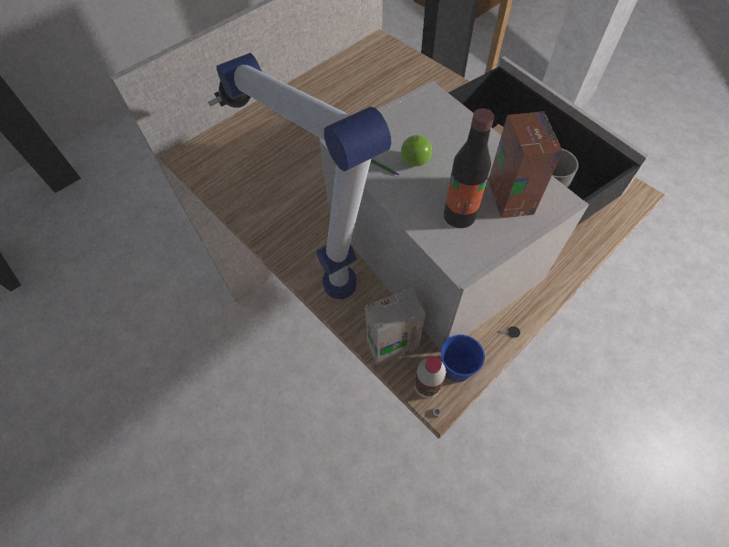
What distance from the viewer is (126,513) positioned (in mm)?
1688

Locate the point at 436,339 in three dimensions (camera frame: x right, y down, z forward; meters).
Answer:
(0.156, 0.144, 1.016)

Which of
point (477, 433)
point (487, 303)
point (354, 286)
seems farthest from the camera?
point (477, 433)

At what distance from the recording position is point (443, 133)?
0.984 m

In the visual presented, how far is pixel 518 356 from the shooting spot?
6.431 ft

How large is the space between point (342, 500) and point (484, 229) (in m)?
1.272

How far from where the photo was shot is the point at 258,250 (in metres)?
1.178

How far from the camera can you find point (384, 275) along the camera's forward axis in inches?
42.77

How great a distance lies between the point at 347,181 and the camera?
0.661 meters

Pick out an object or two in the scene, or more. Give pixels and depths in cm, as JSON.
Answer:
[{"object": "bottle", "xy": [469, 173], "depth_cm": 73.6}, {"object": "cup", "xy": [461, 357], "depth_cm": 101.3}, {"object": "box", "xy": [523, 163], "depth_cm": 74.4}]

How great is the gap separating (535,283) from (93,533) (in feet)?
5.677

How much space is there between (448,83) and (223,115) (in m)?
0.717

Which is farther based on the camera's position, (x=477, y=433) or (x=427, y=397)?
(x=477, y=433)

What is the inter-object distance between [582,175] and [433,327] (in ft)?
1.668

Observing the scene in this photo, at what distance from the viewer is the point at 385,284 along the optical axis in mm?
1110

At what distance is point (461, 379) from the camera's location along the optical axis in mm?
958

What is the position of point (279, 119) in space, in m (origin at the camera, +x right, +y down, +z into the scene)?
(-0.261, -0.471, 1.428)

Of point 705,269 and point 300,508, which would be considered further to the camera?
point 705,269
